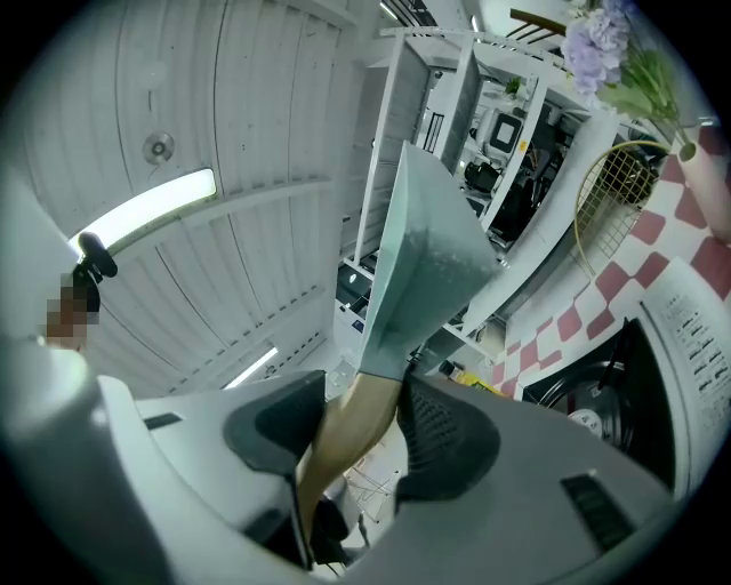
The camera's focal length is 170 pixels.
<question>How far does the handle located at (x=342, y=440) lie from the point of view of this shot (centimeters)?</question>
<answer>roughly 7 centimeters</answer>
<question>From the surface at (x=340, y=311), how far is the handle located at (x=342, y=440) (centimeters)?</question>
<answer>roughly 553 centimeters</answer>
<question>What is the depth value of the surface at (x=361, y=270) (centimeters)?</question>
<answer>roughly 177 centimeters</answer>
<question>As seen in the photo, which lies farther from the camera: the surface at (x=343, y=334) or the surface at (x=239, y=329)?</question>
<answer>the surface at (x=343, y=334)</answer>
